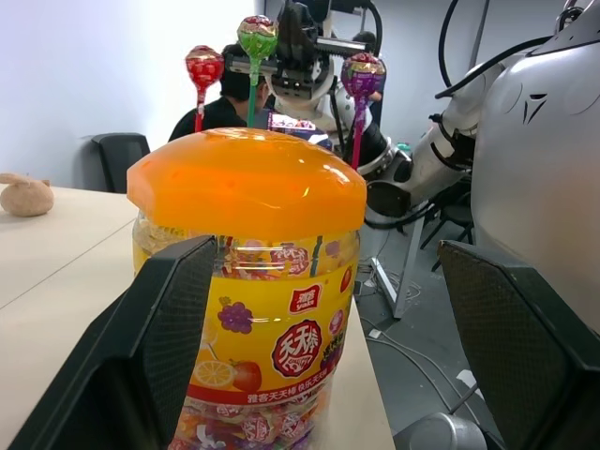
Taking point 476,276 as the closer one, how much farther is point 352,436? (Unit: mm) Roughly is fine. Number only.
212
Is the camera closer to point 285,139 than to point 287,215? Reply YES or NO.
NO
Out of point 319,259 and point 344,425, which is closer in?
point 319,259
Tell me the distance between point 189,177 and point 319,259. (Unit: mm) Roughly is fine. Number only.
72
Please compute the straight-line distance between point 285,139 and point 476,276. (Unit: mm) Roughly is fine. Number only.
145
